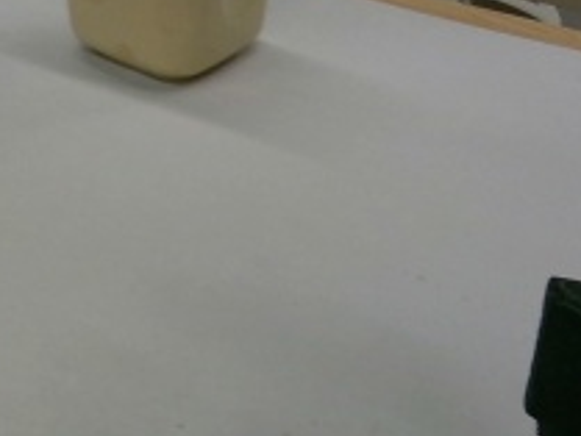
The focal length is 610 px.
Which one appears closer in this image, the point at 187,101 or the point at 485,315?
the point at 485,315

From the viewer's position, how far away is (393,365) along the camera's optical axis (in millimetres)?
176

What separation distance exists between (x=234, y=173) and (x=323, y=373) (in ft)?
0.32

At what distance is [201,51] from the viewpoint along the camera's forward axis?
0.921 ft

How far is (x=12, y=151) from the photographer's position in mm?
231

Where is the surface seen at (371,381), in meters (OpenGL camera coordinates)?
(0.022, -0.046, -0.170)

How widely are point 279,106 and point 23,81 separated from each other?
0.397ft

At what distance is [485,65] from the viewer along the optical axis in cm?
34.9

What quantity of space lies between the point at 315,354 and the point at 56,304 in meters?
0.08

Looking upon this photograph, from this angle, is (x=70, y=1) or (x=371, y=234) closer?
(x=371, y=234)

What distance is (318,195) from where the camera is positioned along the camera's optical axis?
0.772ft

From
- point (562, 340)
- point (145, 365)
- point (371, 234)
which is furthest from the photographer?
point (371, 234)

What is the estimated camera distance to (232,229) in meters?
0.21

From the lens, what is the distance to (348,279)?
202mm

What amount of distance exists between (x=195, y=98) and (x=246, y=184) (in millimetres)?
69

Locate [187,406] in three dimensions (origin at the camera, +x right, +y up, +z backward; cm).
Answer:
(-2.7, -5.0, -15.4)

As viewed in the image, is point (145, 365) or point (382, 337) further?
point (382, 337)

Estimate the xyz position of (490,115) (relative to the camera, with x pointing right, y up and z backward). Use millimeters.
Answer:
(92, 47, -304)

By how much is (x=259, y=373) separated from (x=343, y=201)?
0.09 meters

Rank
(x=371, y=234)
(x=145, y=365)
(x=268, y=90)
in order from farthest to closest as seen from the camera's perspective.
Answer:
(x=268, y=90) > (x=371, y=234) > (x=145, y=365)

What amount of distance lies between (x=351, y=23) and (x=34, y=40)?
183 mm

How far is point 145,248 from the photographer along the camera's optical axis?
199mm

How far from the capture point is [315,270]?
203 millimetres
